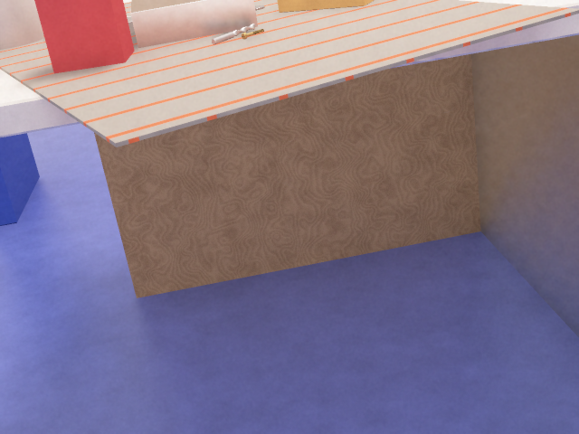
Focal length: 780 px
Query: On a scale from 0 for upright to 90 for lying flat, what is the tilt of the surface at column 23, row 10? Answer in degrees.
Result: 3
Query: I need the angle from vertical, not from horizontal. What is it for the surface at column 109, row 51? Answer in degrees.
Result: 0
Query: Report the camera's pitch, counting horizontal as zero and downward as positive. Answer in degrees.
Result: 23
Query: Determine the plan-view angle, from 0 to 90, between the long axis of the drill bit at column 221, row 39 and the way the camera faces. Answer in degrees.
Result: 38
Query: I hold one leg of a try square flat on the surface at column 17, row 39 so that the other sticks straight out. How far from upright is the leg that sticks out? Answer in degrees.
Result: 82
